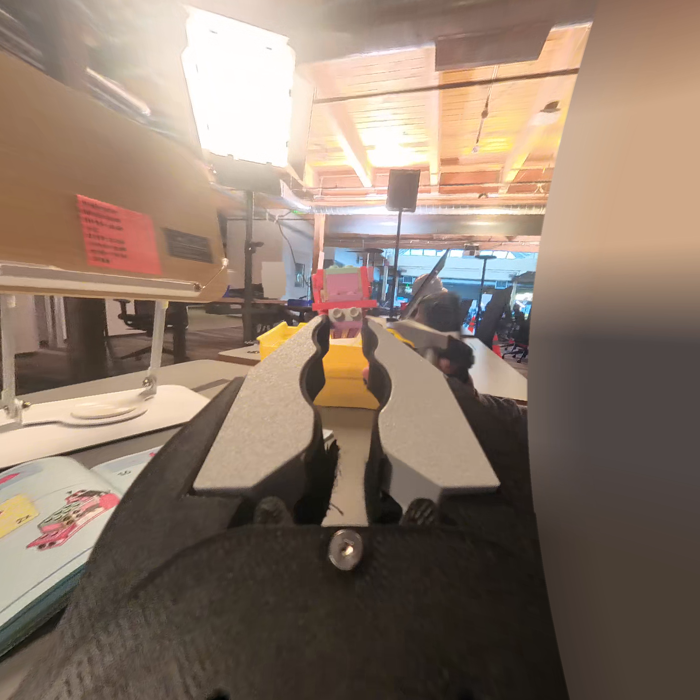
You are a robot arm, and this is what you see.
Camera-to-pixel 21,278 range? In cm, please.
26.3 centimetres
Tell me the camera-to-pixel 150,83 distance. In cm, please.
294.1 centimetres
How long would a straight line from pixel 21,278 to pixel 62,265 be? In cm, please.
4.1 centimetres
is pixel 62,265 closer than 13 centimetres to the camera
no
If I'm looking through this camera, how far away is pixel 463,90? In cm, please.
353.7 centimetres
